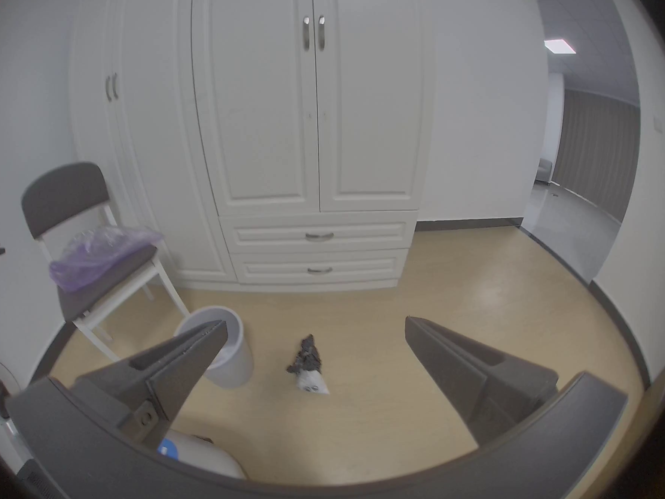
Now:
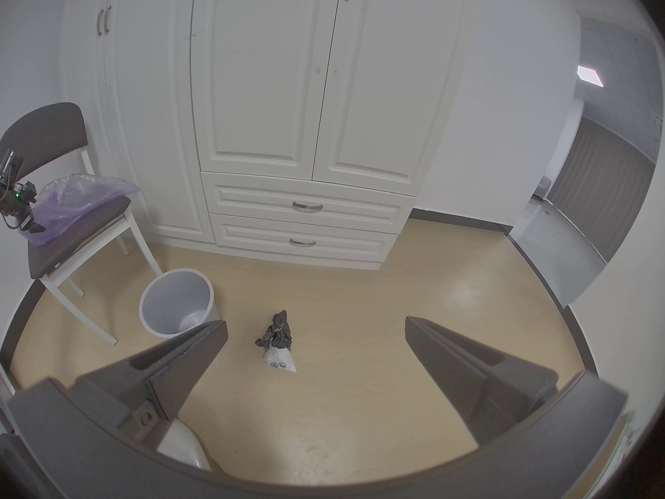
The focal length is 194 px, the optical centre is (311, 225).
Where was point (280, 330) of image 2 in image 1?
[309, 354]
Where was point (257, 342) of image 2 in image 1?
[288, 369]
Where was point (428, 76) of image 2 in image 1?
[405, 100]
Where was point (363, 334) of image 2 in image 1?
[390, 349]
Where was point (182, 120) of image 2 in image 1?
[197, 172]
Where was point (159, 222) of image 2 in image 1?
[182, 267]
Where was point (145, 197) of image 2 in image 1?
[167, 245]
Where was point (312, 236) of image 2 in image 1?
[327, 263]
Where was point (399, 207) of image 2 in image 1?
[404, 222]
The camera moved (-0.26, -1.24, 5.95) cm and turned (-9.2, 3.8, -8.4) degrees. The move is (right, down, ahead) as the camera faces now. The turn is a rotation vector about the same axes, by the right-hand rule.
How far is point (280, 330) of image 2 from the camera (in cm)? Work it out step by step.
Match in image 1: (309, 354)
Lens distortion: too large to triangulate
Depth ≈ 52.4 cm
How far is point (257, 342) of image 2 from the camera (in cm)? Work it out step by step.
Match in image 1: (288, 369)
Lens distortion: too large to triangulate
Depth ≈ 56.0 cm
